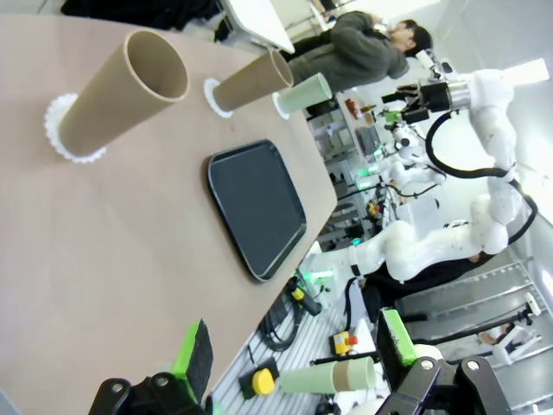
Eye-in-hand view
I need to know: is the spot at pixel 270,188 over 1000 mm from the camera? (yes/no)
No

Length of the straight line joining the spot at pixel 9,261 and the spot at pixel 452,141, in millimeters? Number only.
4580

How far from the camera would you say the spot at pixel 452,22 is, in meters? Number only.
3.510

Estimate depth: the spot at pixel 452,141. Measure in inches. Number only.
147.2

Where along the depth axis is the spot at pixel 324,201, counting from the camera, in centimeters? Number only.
98.8

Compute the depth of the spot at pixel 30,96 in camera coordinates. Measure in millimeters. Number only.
286

